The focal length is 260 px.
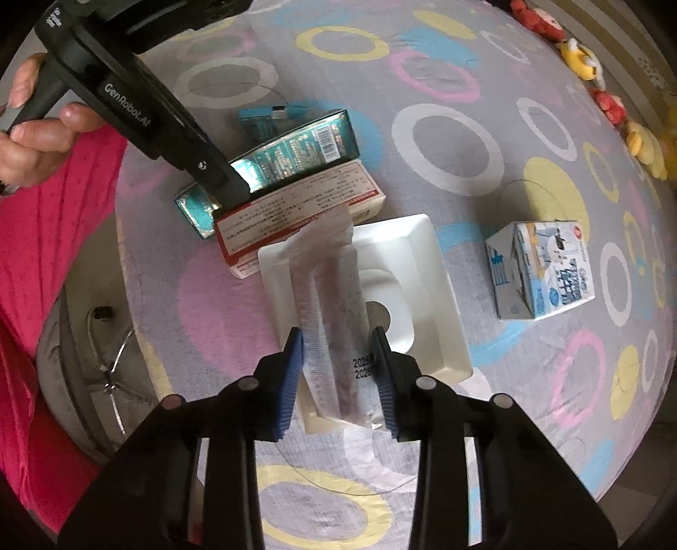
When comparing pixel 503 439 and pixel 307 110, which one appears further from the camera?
pixel 307 110

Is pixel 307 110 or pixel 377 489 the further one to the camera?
pixel 307 110

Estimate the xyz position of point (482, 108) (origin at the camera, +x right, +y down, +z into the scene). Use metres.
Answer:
(0.155, -0.175, 0.207)

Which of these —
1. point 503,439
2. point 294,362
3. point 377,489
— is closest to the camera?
point 503,439

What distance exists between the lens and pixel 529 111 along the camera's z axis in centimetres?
21.6

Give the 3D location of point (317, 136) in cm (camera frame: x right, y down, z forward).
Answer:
(-1.3, -8.0, 13.9)

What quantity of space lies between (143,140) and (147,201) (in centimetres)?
12.6

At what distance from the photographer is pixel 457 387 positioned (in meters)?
0.150

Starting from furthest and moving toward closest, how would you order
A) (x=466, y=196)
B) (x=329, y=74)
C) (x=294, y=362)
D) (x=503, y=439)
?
(x=329, y=74), (x=466, y=196), (x=294, y=362), (x=503, y=439)

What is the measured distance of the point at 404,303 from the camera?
137 millimetres

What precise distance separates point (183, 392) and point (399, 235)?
17.2 cm

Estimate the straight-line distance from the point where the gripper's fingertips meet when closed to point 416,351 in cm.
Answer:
4.8

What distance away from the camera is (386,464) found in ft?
0.445

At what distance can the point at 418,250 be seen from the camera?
14.5 cm

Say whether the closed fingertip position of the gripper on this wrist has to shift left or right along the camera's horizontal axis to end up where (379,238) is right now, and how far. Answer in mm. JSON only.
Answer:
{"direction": "right", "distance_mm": 21}

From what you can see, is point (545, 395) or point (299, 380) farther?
point (545, 395)

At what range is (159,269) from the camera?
154 mm

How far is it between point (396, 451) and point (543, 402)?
0.136m

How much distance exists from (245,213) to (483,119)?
0.244m

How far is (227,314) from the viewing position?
15.0 centimetres

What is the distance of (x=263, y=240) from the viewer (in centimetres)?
13.6

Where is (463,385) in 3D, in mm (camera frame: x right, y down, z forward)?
(85, 77, 150)

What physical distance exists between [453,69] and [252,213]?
293 mm

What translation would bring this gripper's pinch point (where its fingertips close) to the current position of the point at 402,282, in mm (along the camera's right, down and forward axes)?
(35, -30, 16)

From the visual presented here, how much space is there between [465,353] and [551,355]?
111mm

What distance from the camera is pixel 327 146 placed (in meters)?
0.143

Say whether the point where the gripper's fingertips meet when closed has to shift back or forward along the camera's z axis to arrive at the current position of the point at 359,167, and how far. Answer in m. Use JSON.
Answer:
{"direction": "forward", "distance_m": 0.024}
